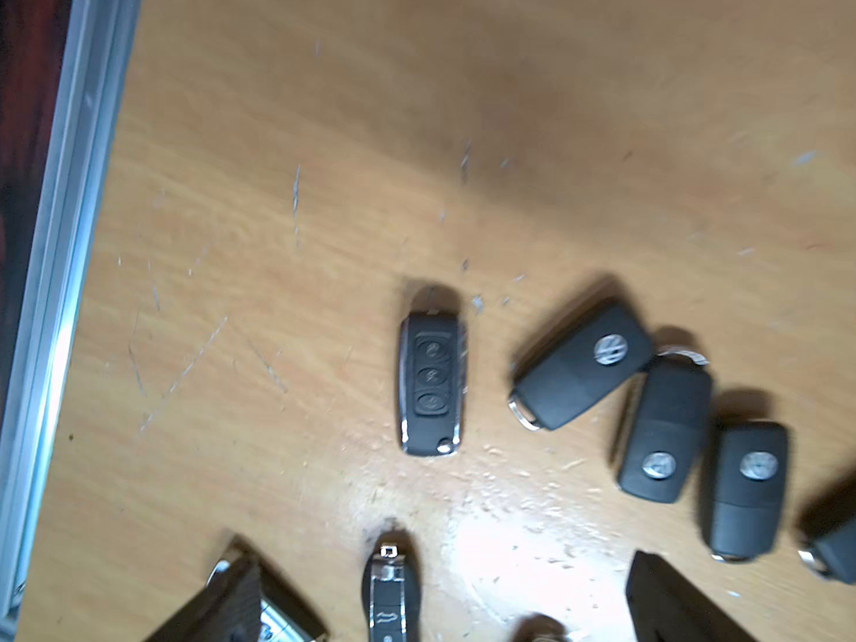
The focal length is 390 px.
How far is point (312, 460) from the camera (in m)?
0.215
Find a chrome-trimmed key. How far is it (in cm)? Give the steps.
Pixel: (391, 615)
Edge pixels: (366, 616), (419, 616)
Apparent span = 419 - 366 = 53 px
True span ≈ 2.8 cm
Depth = focal length * true span / apparent span = 390 * 2.8 / 53 = 20.6 cm
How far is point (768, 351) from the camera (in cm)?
18.6
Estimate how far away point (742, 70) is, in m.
0.169
